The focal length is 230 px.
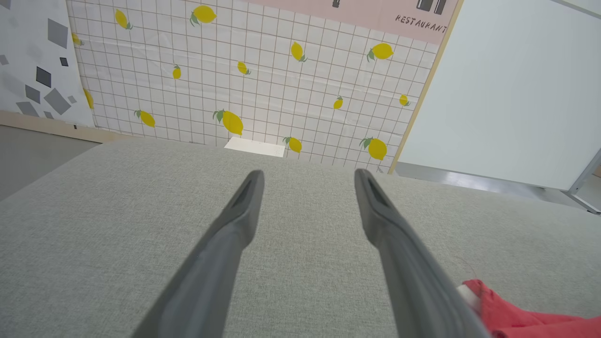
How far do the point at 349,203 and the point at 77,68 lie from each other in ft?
3.61

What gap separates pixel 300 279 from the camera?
0.678ft

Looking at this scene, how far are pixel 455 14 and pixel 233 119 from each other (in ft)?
2.75

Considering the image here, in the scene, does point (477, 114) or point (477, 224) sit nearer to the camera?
point (477, 224)

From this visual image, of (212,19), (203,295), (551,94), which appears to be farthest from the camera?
(551,94)

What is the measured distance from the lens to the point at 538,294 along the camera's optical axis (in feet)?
0.75

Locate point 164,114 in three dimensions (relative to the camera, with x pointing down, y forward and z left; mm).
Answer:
(-182, 893, 532)

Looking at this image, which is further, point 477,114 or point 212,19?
point 477,114

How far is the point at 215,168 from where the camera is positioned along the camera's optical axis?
0.34m

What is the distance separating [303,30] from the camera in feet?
2.42

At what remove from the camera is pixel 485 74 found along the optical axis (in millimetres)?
935

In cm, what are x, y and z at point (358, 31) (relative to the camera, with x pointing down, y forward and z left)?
(-42.0, 73.5, -19.2)

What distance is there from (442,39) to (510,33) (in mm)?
394

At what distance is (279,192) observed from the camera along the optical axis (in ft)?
1.04

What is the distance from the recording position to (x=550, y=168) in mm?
1150

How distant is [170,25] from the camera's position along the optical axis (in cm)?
73.6

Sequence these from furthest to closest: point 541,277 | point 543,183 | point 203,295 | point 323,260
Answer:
point 543,183, point 541,277, point 323,260, point 203,295

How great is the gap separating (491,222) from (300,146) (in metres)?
0.69

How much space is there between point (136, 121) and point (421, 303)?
111.8 centimetres

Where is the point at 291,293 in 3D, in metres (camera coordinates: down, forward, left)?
(0.115, 0.195, 0.006)

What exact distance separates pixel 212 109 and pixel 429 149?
101.5 cm

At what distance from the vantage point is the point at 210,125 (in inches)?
35.79

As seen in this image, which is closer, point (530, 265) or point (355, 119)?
point (530, 265)
